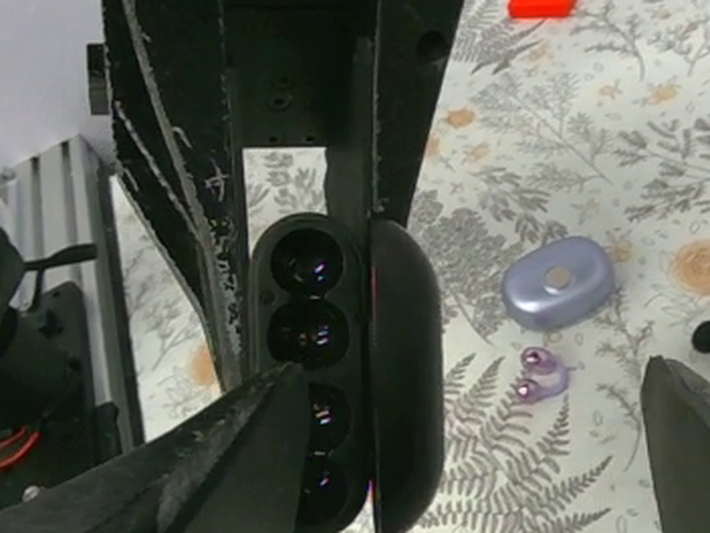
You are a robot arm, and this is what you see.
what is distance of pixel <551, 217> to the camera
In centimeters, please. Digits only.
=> 53.2
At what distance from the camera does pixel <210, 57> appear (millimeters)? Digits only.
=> 176
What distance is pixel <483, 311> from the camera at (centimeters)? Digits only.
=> 50.5
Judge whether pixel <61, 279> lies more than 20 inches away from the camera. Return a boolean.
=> true
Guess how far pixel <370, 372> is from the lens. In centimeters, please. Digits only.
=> 16.7
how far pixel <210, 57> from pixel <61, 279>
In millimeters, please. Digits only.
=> 548
